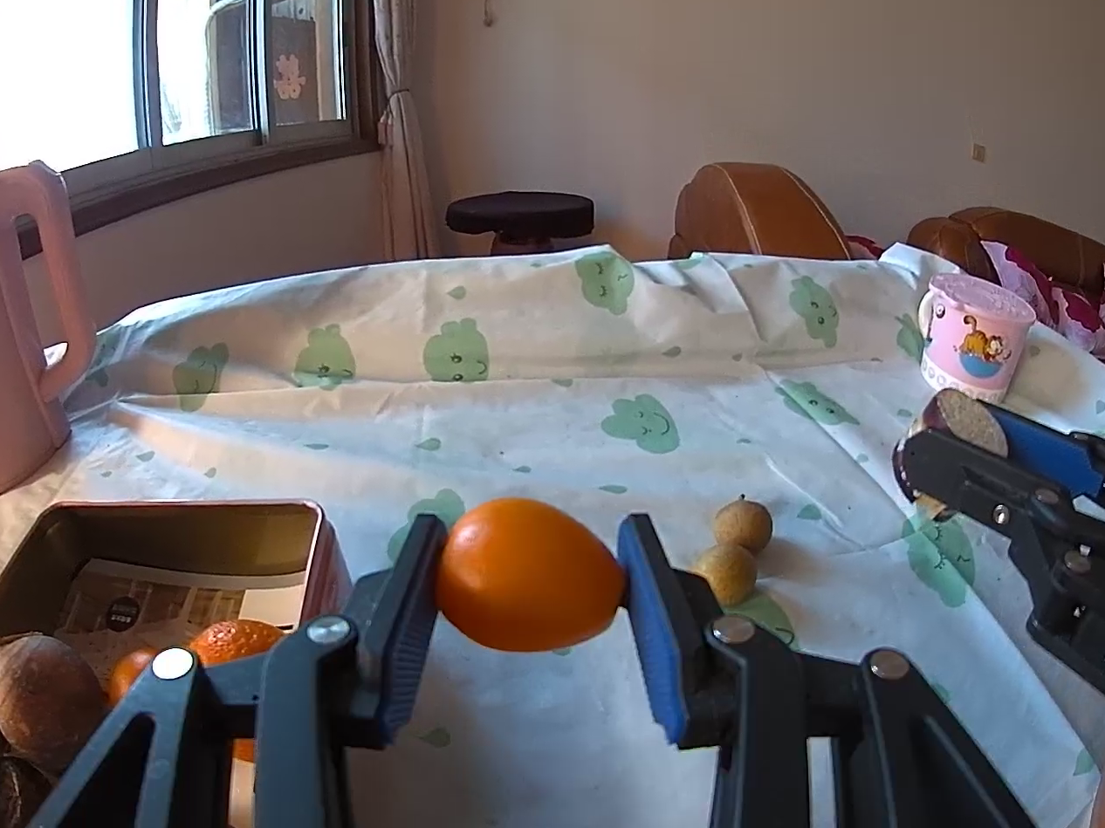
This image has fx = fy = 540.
Question: Determine the physical width of the orange fruit seen at (x=529, y=578). Answer in inches.
Answer: Around 1.4 inches

Question: The orange fruit seen at (x=529, y=578) and the small mug: which one is nearer to the camera?
Answer: The orange fruit

